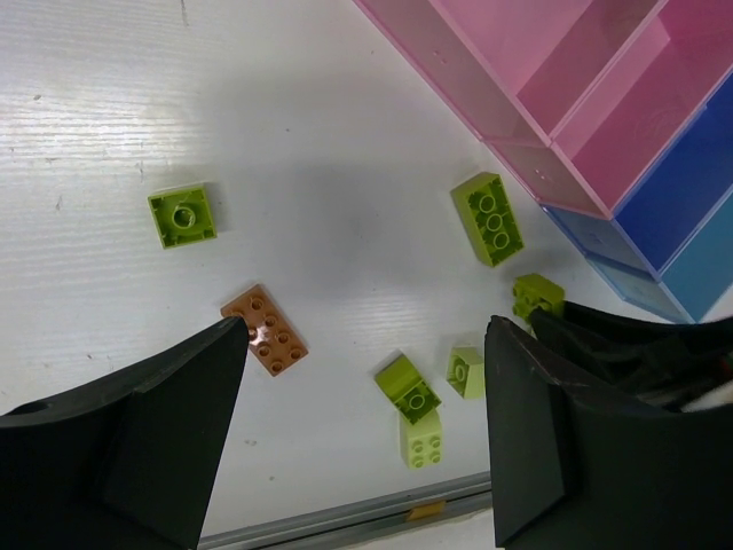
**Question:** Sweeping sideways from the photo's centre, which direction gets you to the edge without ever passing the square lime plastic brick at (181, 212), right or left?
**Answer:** right

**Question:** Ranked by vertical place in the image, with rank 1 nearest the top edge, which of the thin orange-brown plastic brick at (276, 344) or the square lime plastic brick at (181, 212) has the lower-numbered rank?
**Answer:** the square lime plastic brick

